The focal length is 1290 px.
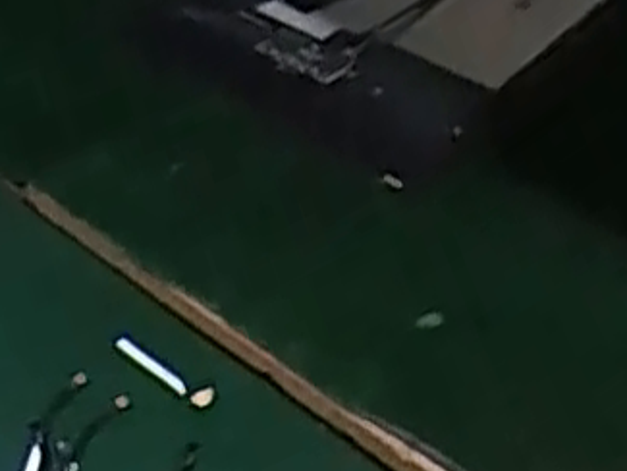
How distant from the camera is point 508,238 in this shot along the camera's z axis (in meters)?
0.438

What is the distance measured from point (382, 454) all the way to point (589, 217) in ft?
0.398

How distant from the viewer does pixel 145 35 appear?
0.536 metres

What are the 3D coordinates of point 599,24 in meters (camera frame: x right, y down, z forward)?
(0.118, -0.088, 0.539)

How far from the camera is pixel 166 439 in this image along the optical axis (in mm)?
407

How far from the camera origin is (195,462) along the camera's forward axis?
40.4 centimetres

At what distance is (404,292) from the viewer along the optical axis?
43.6 centimetres

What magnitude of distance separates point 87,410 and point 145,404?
0.019 metres

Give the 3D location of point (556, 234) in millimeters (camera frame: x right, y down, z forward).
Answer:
(84, 0, 446)

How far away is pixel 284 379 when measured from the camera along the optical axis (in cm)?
41.8

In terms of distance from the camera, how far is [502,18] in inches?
21.81

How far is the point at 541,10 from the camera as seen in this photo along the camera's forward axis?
0.564 m

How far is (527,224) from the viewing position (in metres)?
0.440

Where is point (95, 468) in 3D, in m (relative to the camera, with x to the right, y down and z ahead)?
(-0.068, 0.072, 0.397)

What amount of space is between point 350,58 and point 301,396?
0.155m
